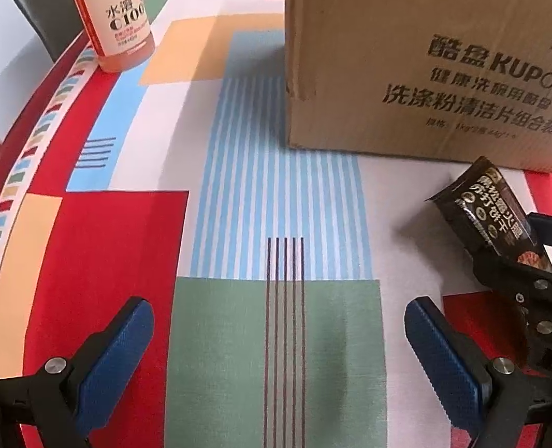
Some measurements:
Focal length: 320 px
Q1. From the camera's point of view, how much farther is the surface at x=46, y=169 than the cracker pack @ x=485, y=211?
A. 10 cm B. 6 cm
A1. B

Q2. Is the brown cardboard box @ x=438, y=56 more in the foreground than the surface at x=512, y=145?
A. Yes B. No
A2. A

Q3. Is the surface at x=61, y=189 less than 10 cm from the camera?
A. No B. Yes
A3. A

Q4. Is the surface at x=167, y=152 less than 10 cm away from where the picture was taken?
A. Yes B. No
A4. B

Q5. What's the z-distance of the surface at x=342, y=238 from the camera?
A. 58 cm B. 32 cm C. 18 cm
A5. C

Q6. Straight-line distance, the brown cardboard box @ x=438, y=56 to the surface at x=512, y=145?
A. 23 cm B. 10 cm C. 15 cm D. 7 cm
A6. B

